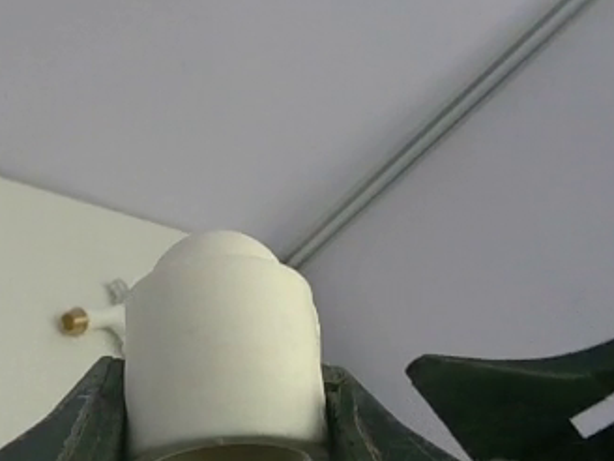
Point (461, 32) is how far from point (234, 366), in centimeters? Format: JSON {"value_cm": 86.9}
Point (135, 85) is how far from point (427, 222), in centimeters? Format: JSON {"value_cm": 45.1}
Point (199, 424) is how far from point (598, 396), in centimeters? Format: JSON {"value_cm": 28.4}
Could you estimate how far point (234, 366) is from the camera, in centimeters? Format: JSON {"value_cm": 11.2}
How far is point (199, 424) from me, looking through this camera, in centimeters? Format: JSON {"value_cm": 10.9}
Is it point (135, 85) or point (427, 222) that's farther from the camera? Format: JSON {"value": "point (427, 222)"}
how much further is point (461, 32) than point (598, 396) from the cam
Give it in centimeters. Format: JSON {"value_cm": 57.4}
